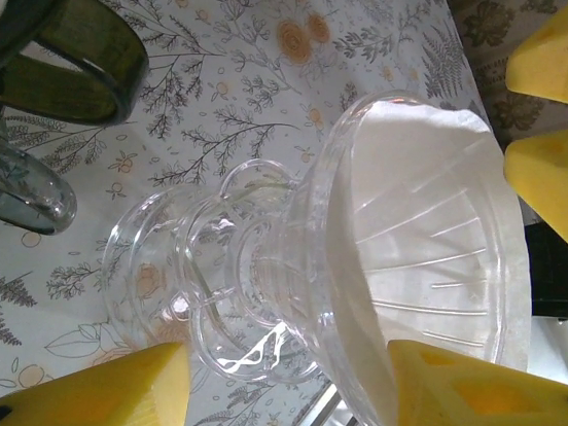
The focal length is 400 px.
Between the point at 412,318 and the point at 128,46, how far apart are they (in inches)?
5.18

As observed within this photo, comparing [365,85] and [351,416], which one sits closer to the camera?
[351,416]

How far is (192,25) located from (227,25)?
0.03m

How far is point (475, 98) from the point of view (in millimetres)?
585

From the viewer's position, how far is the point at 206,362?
0.832 feet

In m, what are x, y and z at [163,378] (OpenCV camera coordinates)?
(-0.023, 0.031, 0.076)

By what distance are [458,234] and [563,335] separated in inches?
27.40

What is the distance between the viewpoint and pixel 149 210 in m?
0.24

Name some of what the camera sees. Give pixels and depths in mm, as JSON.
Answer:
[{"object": "white paper filter", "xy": [431, 223], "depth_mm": 156}]

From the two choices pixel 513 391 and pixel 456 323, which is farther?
pixel 456 323

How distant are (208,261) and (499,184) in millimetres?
180

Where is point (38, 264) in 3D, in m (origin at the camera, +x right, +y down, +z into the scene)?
(-0.125, 0.026, 0.201)

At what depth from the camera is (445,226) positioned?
15.6cm

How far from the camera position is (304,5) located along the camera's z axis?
1.188 feet

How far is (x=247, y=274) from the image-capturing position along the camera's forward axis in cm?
28.1

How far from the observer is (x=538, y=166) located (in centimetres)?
11.2

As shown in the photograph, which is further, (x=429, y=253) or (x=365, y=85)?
(x=365, y=85)

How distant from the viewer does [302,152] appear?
334mm
